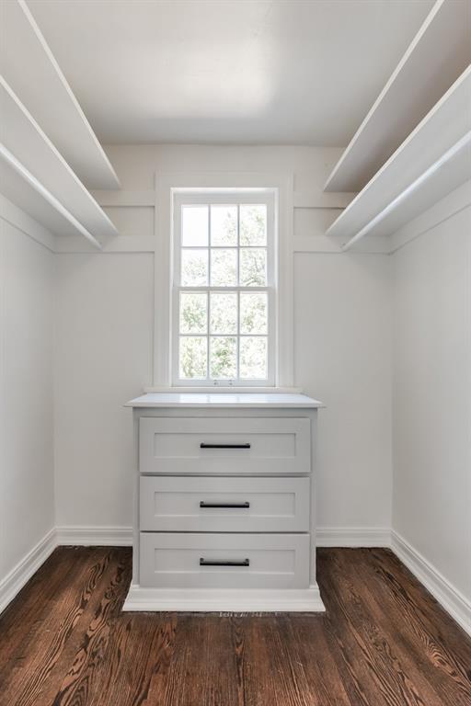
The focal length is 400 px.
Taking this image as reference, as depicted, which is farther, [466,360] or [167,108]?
[167,108]

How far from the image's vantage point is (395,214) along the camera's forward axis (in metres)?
2.21

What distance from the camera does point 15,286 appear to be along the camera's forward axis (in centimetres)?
211

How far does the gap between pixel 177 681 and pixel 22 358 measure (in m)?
1.66

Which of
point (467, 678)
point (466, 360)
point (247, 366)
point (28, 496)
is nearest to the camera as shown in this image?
point (467, 678)

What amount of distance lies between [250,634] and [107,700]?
606 millimetres

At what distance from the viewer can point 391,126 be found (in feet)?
6.06

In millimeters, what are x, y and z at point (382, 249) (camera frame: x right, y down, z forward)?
(949, -669, 2602)

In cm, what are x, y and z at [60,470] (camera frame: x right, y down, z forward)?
(-113, 76, 259)

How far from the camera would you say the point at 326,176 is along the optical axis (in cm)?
264

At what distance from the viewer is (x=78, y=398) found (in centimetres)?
259

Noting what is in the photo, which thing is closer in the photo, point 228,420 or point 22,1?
point 22,1

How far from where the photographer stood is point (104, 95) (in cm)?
212

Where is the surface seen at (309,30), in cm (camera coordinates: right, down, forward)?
(32, -137, 171)

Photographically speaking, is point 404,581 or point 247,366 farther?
point 247,366

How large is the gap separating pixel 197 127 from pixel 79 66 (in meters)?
0.72

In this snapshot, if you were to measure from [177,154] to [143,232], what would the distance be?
550mm

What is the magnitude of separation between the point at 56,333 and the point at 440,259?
2286mm

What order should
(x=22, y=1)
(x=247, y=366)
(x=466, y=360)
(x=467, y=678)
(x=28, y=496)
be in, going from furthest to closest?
1. (x=247, y=366)
2. (x=28, y=496)
3. (x=466, y=360)
4. (x=467, y=678)
5. (x=22, y=1)

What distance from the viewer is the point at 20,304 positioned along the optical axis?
7.13ft

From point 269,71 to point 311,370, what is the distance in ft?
5.43

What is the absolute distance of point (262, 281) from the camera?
8.96ft

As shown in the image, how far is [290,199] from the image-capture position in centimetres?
262
